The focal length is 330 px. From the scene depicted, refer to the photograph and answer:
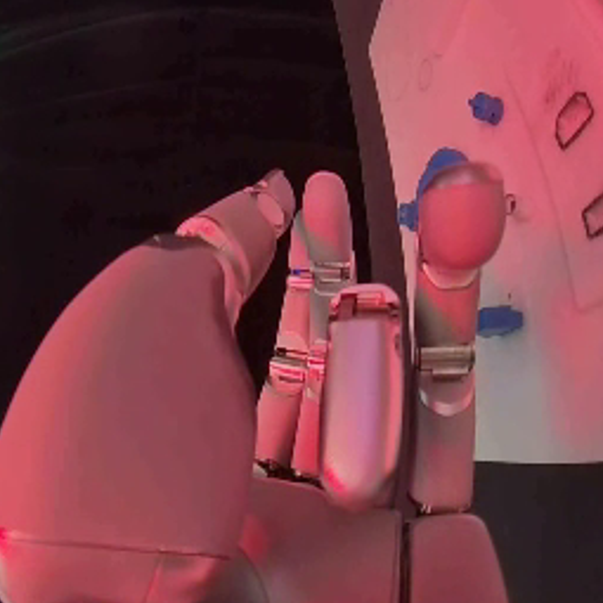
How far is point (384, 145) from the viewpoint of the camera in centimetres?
34.7

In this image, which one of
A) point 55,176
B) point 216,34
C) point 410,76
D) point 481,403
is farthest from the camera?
point 216,34

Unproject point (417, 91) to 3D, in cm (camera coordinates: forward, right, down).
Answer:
(26.5, 11.2, -15.0)

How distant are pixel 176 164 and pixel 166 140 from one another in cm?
6.2

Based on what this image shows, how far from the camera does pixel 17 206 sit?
1.828 ft

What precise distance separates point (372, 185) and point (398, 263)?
4.36 inches

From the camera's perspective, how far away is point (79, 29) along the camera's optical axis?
0.72 m

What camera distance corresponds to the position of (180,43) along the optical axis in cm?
73.5

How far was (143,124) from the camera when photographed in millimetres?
648

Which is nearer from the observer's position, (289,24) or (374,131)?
(374,131)

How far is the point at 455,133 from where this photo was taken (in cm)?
21.6

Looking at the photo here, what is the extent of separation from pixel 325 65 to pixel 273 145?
0.928 ft

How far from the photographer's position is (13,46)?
696 millimetres

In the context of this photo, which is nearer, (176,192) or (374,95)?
(374,95)

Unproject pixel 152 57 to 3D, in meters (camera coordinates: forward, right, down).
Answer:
(0.711, -0.384, -0.539)

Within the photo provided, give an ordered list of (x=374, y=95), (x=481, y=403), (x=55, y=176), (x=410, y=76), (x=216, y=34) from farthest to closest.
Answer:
1. (x=216, y=34)
2. (x=55, y=176)
3. (x=374, y=95)
4. (x=410, y=76)
5. (x=481, y=403)

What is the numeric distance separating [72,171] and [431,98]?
740 millimetres

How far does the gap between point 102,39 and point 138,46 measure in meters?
0.15

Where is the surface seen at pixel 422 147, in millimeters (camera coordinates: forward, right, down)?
(265, 109, -105)

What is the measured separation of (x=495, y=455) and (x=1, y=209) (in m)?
0.97

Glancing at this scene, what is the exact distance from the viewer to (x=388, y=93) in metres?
0.33

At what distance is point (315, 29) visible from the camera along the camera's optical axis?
81.9 cm

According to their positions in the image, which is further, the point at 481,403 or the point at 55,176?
the point at 55,176
